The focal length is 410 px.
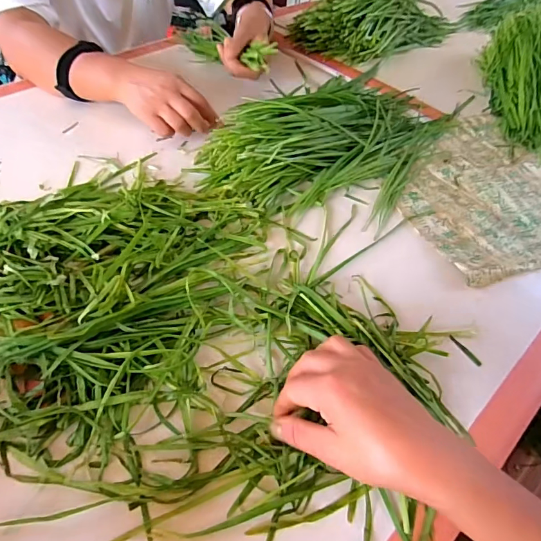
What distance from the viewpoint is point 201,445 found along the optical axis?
0.319 m

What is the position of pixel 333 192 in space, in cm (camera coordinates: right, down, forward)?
(7.8, -9.7, 50.8)

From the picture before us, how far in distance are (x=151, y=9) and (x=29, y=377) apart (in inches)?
30.40

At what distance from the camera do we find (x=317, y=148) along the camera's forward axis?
0.502m

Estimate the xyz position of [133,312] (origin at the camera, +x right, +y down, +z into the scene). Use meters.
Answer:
(-0.123, 0.038, 0.370)

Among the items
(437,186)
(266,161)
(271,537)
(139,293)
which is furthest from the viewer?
(437,186)

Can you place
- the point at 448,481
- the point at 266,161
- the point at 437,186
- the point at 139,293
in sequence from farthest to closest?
the point at 437,186
the point at 266,161
the point at 139,293
the point at 448,481

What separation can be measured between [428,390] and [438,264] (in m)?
0.152

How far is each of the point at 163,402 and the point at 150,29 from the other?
796mm

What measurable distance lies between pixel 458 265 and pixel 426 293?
4.9 cm

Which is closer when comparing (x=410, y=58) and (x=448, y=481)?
(x=448, y=481)

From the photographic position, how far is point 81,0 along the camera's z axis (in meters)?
0.728

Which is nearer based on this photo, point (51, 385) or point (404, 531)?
point (404, 531)

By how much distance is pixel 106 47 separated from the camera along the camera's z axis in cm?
79.7

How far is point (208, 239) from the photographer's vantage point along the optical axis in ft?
1.482

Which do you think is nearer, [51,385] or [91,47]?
[51,385]

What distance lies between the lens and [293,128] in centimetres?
48.3

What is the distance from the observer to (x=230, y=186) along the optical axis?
1.541ft

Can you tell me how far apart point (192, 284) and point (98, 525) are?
20.3 centimetres

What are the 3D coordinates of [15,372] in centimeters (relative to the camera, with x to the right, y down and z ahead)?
(-21.1, 8.4, 34.0)

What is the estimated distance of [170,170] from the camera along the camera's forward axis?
0.522 metres

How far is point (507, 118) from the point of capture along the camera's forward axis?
0.621 m

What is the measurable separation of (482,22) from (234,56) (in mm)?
621
